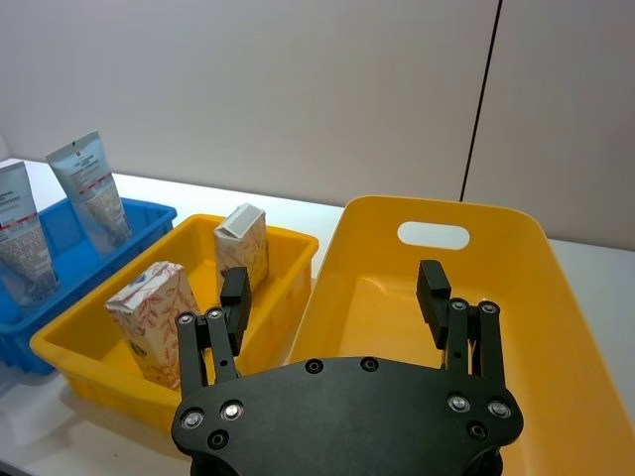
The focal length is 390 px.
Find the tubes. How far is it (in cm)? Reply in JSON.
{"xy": [88, 183], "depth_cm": 45.1}
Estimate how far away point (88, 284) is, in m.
0.407
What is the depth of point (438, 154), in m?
0.575
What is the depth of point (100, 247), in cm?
50.5
